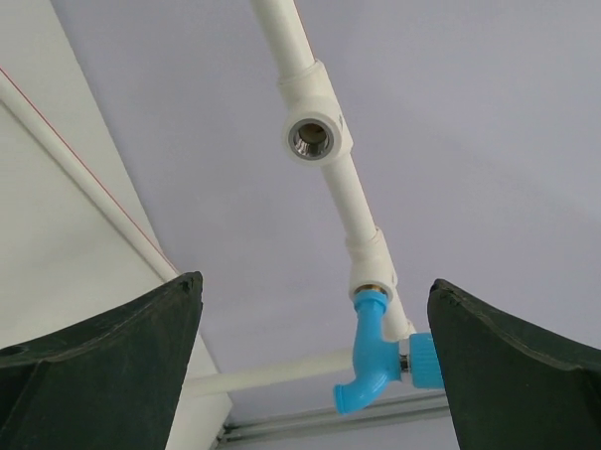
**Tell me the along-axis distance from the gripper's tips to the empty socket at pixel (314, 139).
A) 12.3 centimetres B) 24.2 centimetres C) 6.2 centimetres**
A

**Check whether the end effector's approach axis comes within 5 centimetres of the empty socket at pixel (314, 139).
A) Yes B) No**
A

